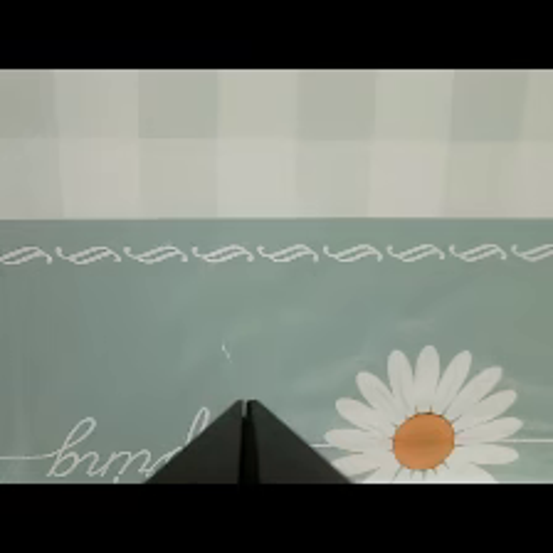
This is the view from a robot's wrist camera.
Need depth of the spot at pixel x=206, y=450 from the camera. Report lengths in centimetres.
14.9 cm
Estimate the real-world distance between the spot at pixel x=371, y=109 and the spot at pixel x=282, y=114. Report lengths in centimetres.
4.7 cm
What distance is the spot at pixel x=282, y=114 from the camera at? Report lengths in centimetres.
29.6 cm
depth of the spot at pixel x=371, y=109
Report lengths in centimetres.
29.8 cm
Checking: how far is the spot at pixel x=112, y=455 from my camera right now? Report lengths in centimetres.
33.8 cm
Looking at this photo, what's the depth of the spot at pixel x=517, y=322? Report lengths in centimetres.
33.1 cm
